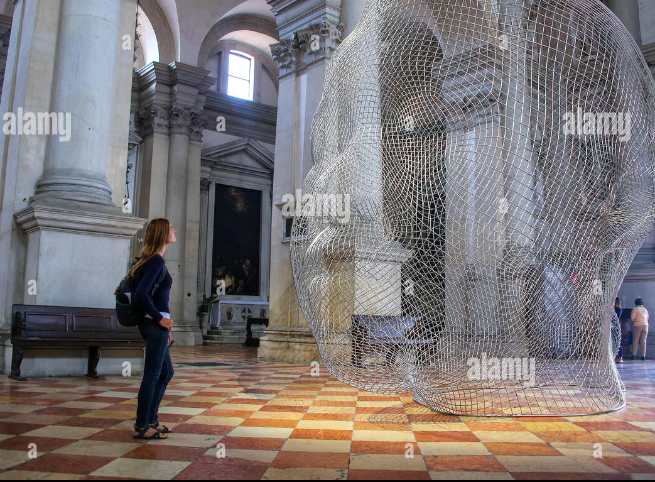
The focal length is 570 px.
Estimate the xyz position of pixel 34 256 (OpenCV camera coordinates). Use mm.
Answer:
(-3430, 183, 6589)

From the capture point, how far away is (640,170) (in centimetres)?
448

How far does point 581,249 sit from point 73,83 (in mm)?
6125

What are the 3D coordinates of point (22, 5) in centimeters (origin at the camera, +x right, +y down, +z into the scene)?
(-433, -333, 796)

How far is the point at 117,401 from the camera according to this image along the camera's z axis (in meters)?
4.84

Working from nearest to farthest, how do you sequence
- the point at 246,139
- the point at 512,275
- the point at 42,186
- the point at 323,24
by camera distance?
the point at 512,275 → the point at 42,186 → the point at 323,24 → the point at 246,139

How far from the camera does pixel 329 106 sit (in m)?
5.18

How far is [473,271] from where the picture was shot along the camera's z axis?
4405 millimetres

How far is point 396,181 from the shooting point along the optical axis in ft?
15.6

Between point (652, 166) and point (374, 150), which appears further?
point (374, 150)

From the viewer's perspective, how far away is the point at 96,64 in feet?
23.5

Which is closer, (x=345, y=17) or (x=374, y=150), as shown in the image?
(x=374, y=150)

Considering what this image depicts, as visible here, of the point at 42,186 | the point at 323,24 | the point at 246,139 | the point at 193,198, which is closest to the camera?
the point at 42,186

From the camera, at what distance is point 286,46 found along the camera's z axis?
11.0m

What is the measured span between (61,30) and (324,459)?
6702 millimetres

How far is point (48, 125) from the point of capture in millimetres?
7188

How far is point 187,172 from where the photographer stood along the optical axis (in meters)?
17.3

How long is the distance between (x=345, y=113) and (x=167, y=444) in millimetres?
3175

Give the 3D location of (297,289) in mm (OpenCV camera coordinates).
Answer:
(-268, 436, 5137)

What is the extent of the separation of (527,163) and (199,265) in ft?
52.1

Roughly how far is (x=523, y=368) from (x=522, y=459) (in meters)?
1.31

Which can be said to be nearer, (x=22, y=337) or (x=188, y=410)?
(x=188, y=410)

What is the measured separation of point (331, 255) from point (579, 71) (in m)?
2.35
